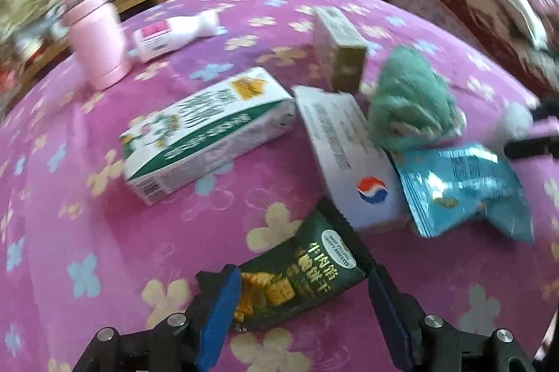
To grasp the dark green snack packet, what opening width is needed?
Best guess: 3.8 centimetres.
Please report the distance between the lens and the teal fluffy cloth.
It's 12.6 centimetres away.
